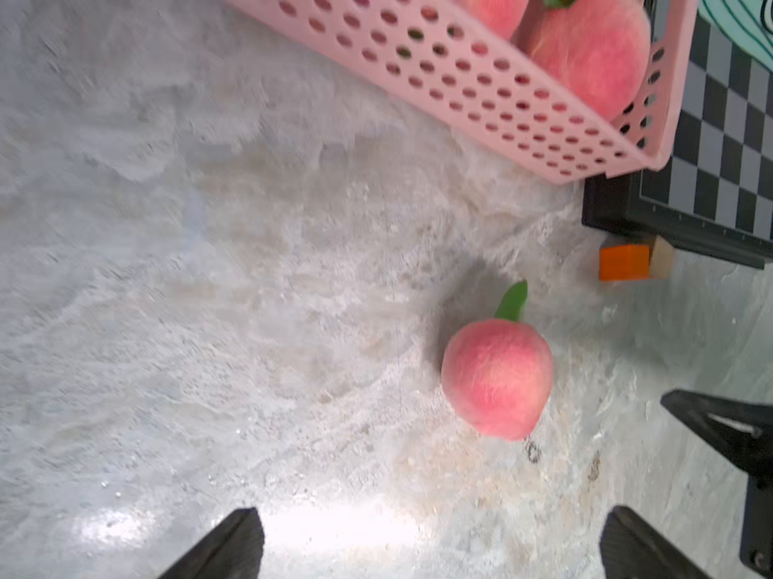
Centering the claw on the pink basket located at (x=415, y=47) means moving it 0.6 cm to the left and 12.6 cm up.
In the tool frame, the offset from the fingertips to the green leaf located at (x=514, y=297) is 7.0 cm to the right, 2.5 cm down and 20.2 cm forward.
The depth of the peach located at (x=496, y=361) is 22.3 cm.
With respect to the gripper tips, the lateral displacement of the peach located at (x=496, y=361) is 4.3 cm to the right.
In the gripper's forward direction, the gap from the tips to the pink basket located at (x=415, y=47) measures 17.2 cm.
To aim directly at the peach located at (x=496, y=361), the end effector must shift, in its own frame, down.
